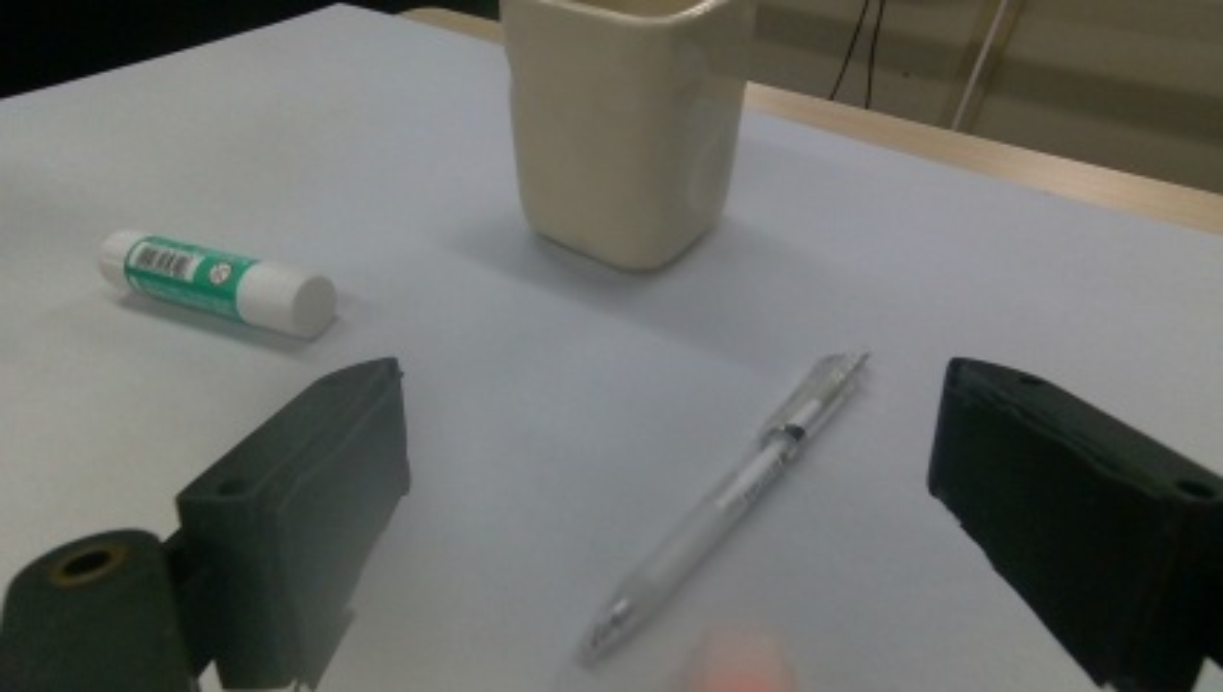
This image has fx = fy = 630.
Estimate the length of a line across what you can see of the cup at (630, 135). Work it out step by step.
Actual size: about 9.3 cm
Endpoints: (514, 135), (736, 135)
Size in the image = 736 - 514 = 222 px
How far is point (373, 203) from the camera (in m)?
0.32
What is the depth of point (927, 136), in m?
0.43
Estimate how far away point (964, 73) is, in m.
1.25
